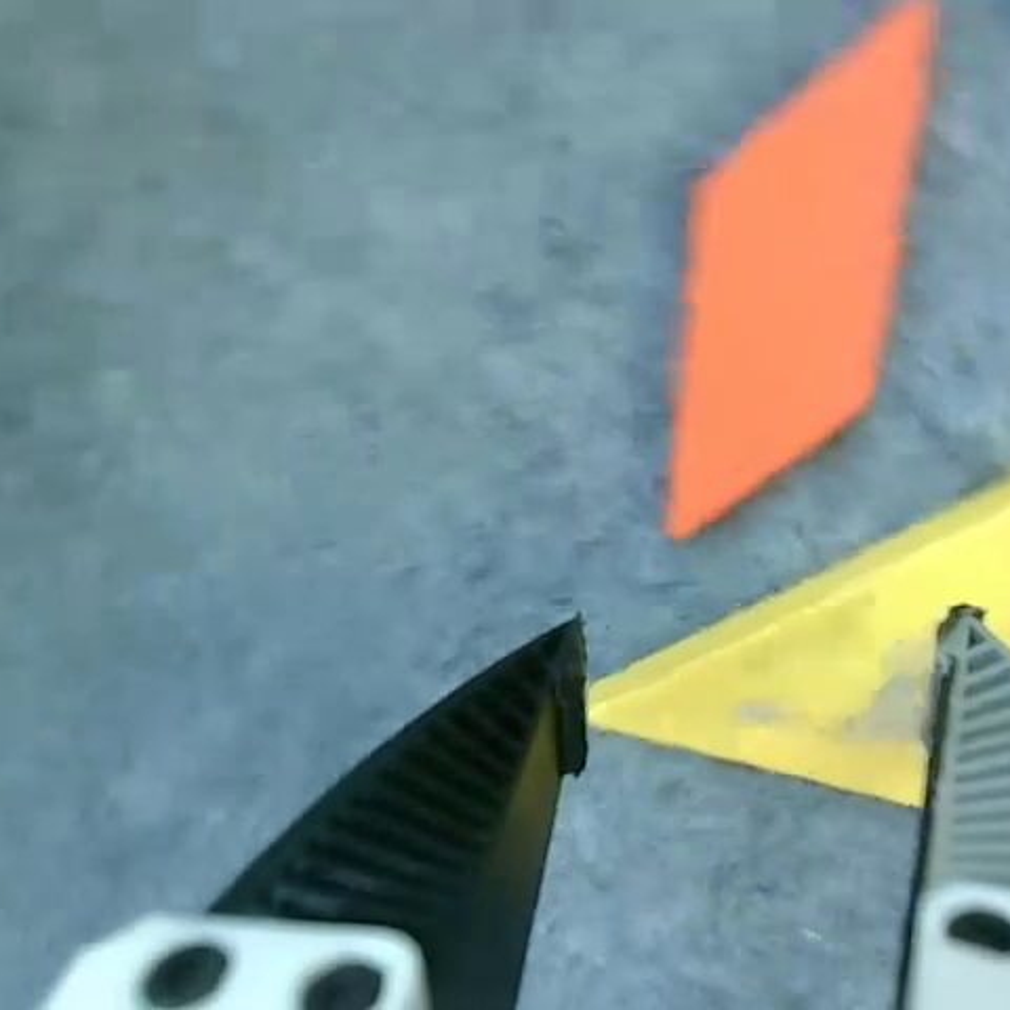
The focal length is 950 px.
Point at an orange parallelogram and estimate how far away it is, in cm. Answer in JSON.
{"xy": [800, 219], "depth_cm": 11.8}
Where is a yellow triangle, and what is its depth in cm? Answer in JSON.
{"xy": [804, 684], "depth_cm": 14.1}
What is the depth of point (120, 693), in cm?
16.2
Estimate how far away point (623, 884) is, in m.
0.169
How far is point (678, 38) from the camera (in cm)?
11.6
